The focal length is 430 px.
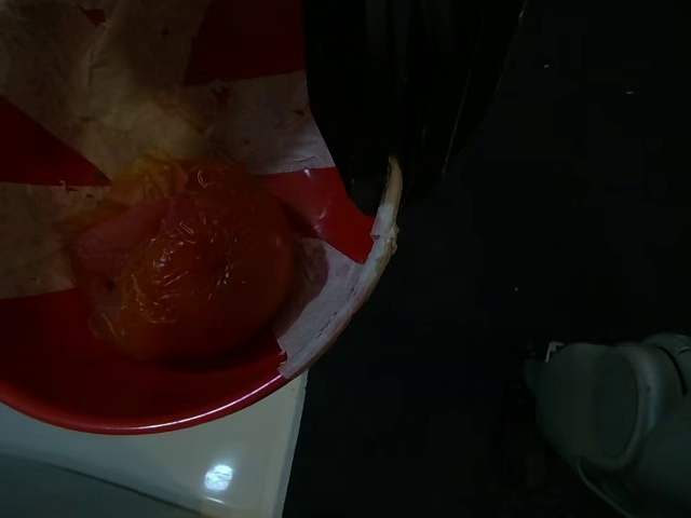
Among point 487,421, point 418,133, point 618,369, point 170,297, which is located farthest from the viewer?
point 487,421

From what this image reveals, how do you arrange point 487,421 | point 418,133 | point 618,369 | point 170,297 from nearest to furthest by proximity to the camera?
point 418,133 < point 170,297 < point 618,369 < point 487,421

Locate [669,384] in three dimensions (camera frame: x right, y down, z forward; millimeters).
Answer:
(201, 73, 262)

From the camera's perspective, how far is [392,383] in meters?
0.619

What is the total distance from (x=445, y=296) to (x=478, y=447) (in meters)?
0.215

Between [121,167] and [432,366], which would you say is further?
[432,366]

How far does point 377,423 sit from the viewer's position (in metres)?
0.611

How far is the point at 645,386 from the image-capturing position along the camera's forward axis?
0.267m

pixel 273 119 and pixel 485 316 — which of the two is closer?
pixel 273 119

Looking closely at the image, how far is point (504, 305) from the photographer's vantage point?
630 millimetres

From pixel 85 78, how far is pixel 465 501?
24.83 inches

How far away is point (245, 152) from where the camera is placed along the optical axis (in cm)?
16.2

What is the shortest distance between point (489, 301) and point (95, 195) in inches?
22.53

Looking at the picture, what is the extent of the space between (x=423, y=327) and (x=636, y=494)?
1.215 feet

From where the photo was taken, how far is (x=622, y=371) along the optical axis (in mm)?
292

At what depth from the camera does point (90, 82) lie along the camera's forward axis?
148 mm

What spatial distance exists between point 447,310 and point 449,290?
29 millimetres

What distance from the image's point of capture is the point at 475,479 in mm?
582

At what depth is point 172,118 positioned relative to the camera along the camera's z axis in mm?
159

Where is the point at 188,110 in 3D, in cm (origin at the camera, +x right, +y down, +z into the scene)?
(-5.9, -5.8, 15.9)

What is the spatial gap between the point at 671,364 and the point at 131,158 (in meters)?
0.327

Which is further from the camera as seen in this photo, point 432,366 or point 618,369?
point 432,366

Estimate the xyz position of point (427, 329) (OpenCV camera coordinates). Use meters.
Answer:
(0.119, 0.093, 0.629)
